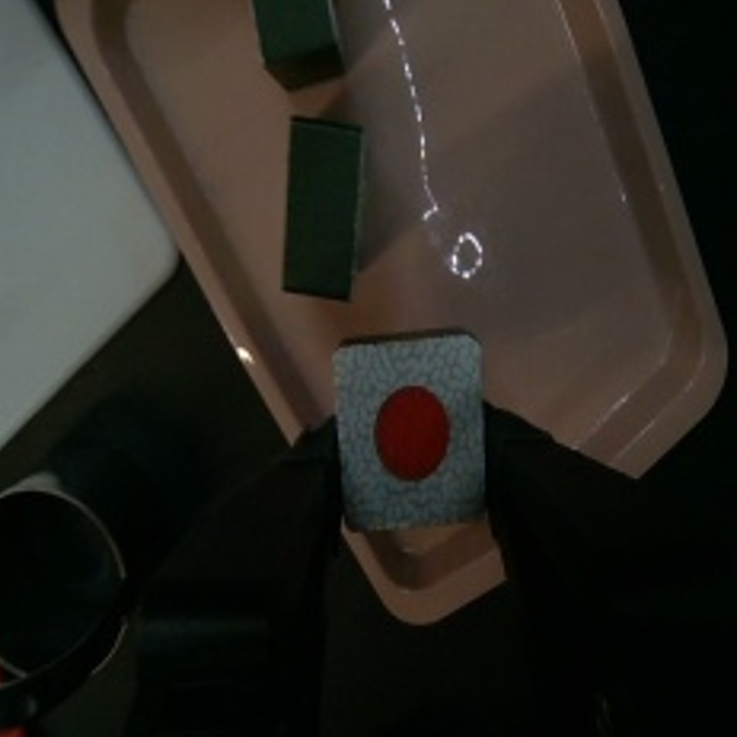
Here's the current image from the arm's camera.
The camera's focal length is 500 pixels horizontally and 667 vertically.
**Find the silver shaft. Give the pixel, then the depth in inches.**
Not in the image.

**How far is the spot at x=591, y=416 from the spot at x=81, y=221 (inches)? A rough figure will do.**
8 inches.

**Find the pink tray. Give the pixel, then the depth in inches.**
x=630, y=256, 7 inches

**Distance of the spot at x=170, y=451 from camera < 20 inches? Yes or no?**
Yes.

